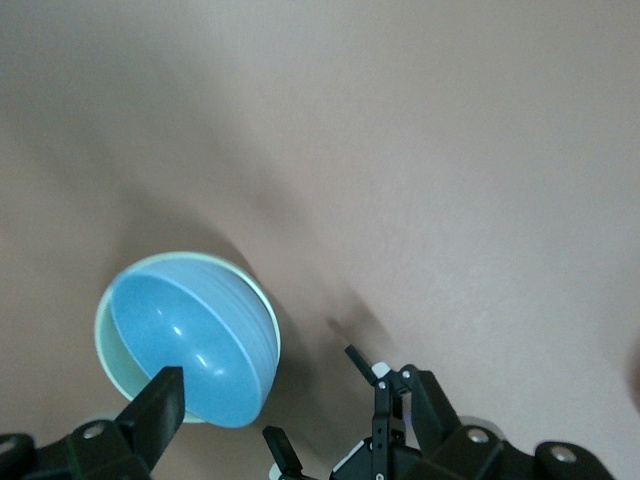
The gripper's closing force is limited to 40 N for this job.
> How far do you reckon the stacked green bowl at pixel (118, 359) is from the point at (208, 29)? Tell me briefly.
I'd say 0.255 m.
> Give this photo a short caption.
Nested bowls near a robot gripper
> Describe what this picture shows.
A blue bowl sits tilted inside a pale green one on a plain light surface, with black gripper parts along the bottom edge.
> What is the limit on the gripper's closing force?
The closing force is limited to 40 N.
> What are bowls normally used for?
Holding food
